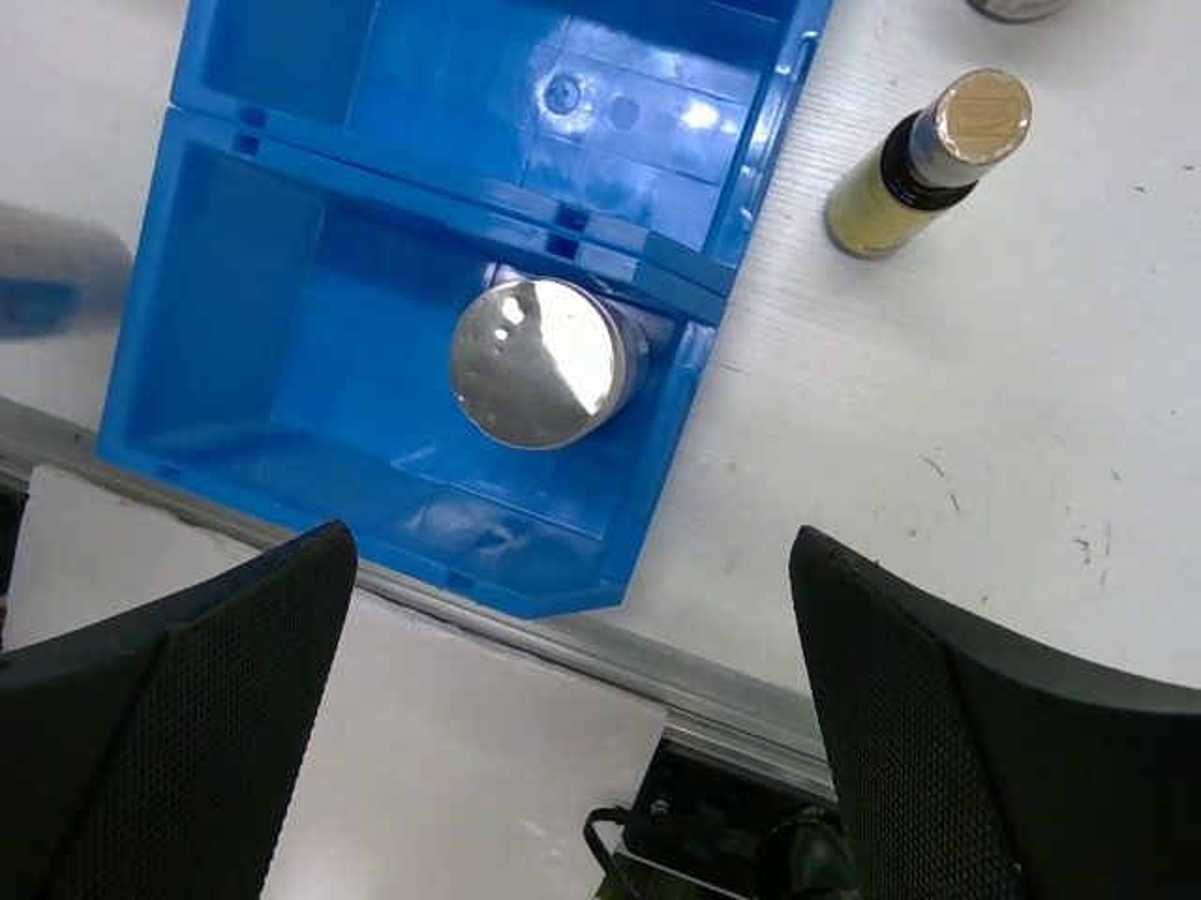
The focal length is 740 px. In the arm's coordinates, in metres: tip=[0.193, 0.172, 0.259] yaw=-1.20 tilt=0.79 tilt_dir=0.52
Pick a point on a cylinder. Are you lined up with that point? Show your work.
Cylinder: pixel (548, 357)
Going straight down, the gripper lands at: (650, 450)
Offset right in the picture ≈ -0.026 m
Offset up in the picture ≈ 0.040 m
Picture right, in the arm's axes = (cos(yaw), sin(yaw)) = (cos(-1.20), sin(-1.20)) = (0.362, -0.932)
Picture up, in the arm's axes = (-sin(yaw), cos(yaw)) = (0.932, 0.362)
Move = offset right · picture right + offset up · picture up = -0.026 · (0.362, -0.932) + 0.040 · (0.932, 0.362) = (0.028, 0.039) m
Goal = tip + move = (0.193, 0.172) + (0.028, 0.039) = (0.221, 0.211) m
Length of the move = √(0.028² + 0.039²) = 0.048 m
Lined up (within 0.02 m)? 0.048 ≥ 0.02, so no
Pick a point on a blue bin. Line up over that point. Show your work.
Blue bin: pixel (306, 282)
Going straight down, the gripper lands at: (650, 450)
Offset right in the picture ≈ -0.197 m
Offset up in the picture ≈ 0.085 m
Picture right, in the arm's axes = (cos(yaw), sin(yaw)) = (cos(-1.20), sin(-1.20)) = (0.362, -0.932)
Picture up, in the arm's axes = (-sin(yaw), cos(yaw)) = (0.932, 0.362)
Move = offset right · picture right + offset up · picture up = -0.197 · (0.362, -0.932) + 0.085 · (0.932, 0.362) = (0.008, 0.214) m
Goal = tip + move = (0.193, 0.172) + (0.008, 0.214) = (0.201, 0.386) m
Length of the move = √(0.008² + 0.214²) = 0.214 m
Lined up to begin with (within 0.02 m)? 0.214 ≥ 0.02, so no
